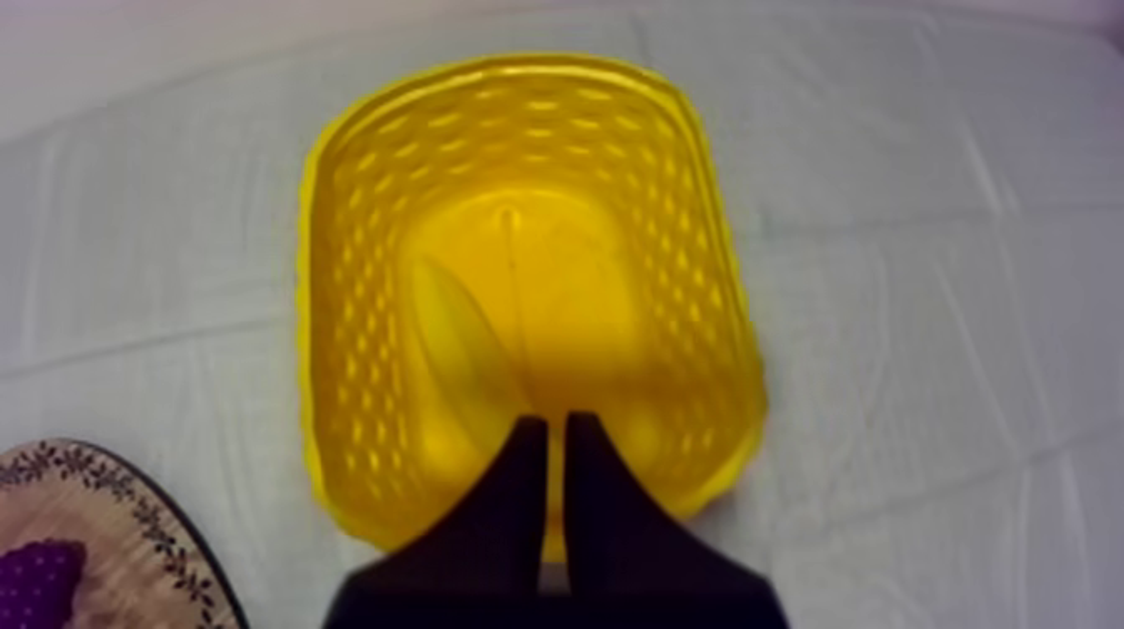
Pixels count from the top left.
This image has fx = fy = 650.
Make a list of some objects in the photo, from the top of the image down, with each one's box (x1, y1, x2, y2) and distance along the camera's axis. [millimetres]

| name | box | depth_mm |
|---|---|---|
| yellow plastic basket | [298, 54, 766, 560] | 368 |
| round patterned plate | [0, 440, 248, 629] | 298 |

